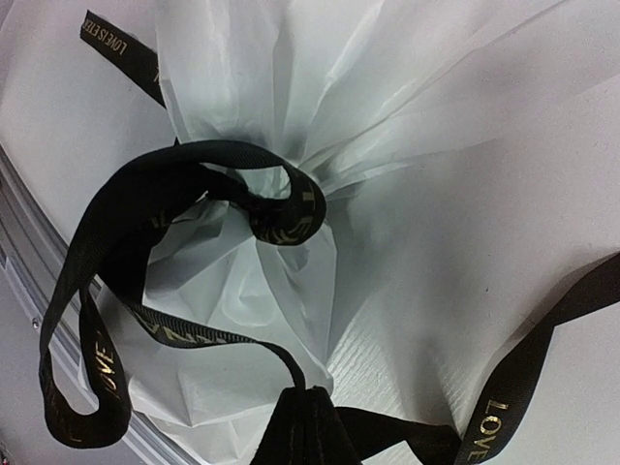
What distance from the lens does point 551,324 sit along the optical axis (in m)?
0.125

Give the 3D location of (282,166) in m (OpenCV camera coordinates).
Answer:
(-0.006, -0.021, 0.102)

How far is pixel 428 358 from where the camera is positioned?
0.485 feet

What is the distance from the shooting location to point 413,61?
13.0 cm

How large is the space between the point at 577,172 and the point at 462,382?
0.385ft

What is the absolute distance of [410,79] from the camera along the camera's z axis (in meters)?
0.131

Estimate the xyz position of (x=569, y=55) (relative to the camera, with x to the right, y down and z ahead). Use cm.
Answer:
(13.6, -9.1, 11.6)

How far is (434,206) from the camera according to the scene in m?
0.145

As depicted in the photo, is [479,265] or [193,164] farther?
[479,265]

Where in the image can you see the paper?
[387, 86]

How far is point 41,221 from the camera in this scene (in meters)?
0.240

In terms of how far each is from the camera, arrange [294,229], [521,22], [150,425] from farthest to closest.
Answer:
[150,425] > [521,22] > [294,229]

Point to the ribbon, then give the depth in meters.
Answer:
(280, 213), 0.102 meters

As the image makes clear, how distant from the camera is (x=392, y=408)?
0.154m

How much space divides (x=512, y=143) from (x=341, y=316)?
118mm

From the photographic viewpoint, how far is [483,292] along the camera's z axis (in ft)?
0.455

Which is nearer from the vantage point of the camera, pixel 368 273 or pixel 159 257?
pixel 159 257

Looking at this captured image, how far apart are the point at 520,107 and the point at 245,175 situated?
0.131 metres

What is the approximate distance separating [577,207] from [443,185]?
7.1 centimetres
